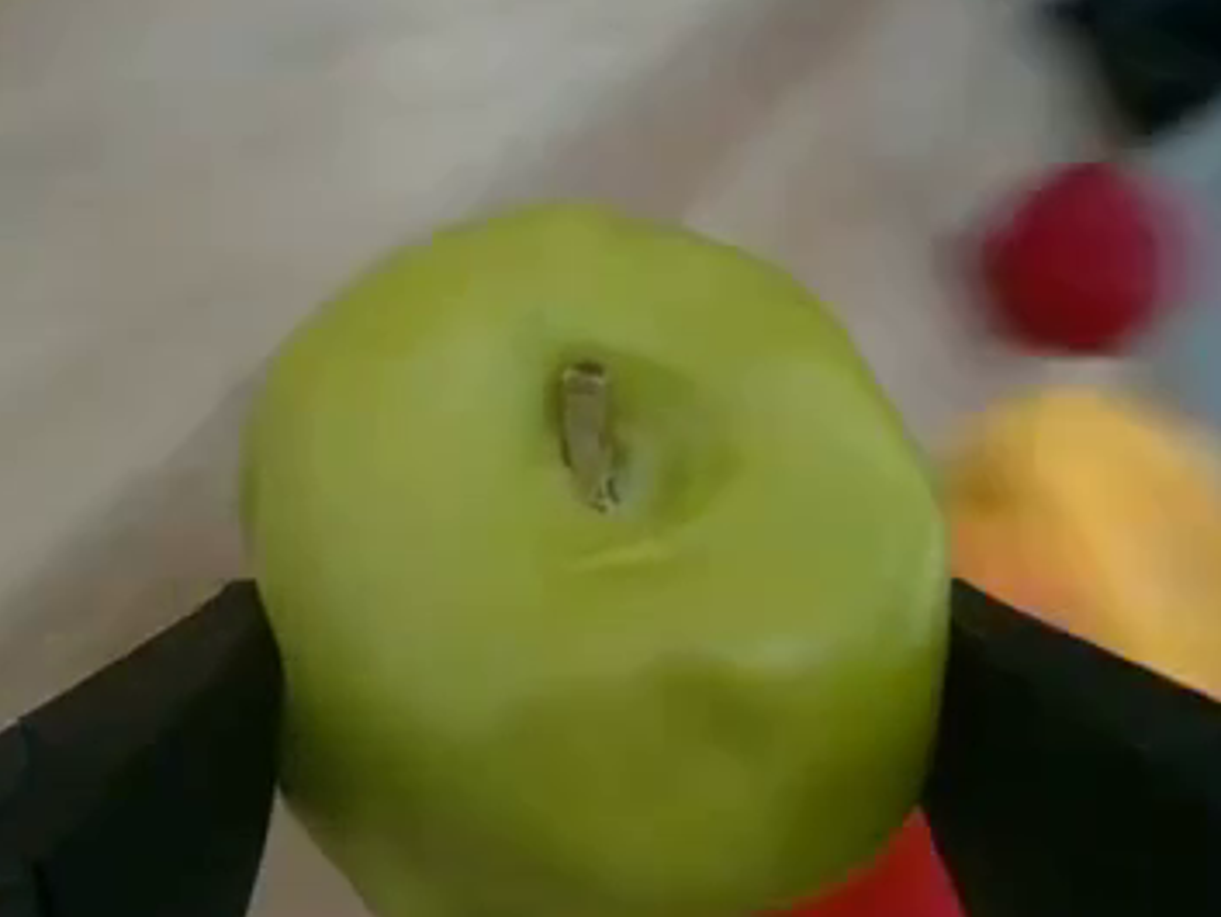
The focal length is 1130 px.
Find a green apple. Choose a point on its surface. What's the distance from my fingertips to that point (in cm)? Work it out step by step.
Where the fingertips would meet: at (598, 632), depth ≈ 11.0 cm
Green apple: at (600, 558), depth ≈ 8.6 cm
Forward = object depth − fingertip depth = 8.6 − 11.0 = -2.4 cm
Right of the fingertips ≈ -0.2 cm
Down from the fingertips ≈ -1.0 cm
Distance = √(forward² + right² + down²) = √((-2.4)² + (-0.2)² + (-1.0)²) = 2.6 cm
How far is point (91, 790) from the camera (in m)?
0.065
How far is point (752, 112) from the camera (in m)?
0.326
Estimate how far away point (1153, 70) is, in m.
0.583
